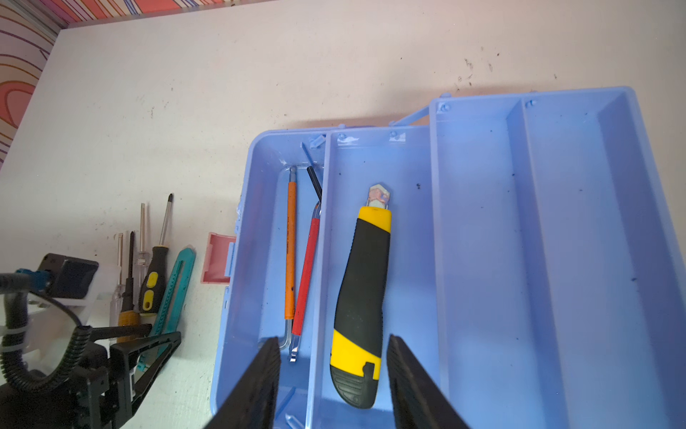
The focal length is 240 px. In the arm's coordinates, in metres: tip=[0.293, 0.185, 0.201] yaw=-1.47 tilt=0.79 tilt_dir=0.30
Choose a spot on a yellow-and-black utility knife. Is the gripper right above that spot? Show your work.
Yellow-and-black utility knife: pixel (358, 322)
Where the gripper would land: (351, 321)
Offset right in the image: about 0.005 m
Offset up in the image: about -0.001 m
Image right, in the arm's axes = (cos(yaw), sin(yaw)) = (cos(-1.47), sin(-1.47)) = (0.101, -0.995)
Image up, in the arm's axes = (-sin(yaw), cos(yaw)) = (0.995, 0.101)
Move = offset right * image right + offset up * image up = 0.005 * (0.101, -0.995) + (-0.001) * (0.995, 0.101) = (0.000, -0.005) m
Target = tip + move = (0.293, 0.185) + (0.000, -0.005) = (0.293, 0.180) m
Distance to move = sqrt(0.000^2 + (-0.005)^2) = 0.005 m
Lined up (within 0.02 m)? 0.005 < 0.02, so yes
